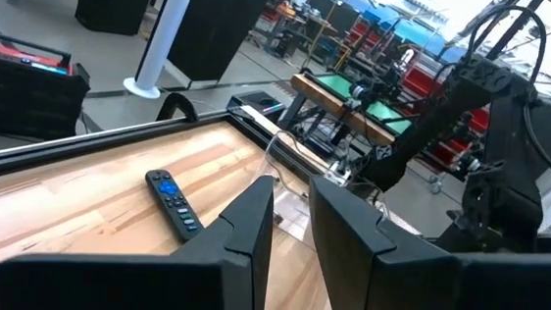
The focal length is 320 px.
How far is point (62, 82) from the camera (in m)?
1.51
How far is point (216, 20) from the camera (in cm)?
295.5
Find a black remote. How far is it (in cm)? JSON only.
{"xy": [169, 196], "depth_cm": 46.6}
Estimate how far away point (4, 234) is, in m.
0.33
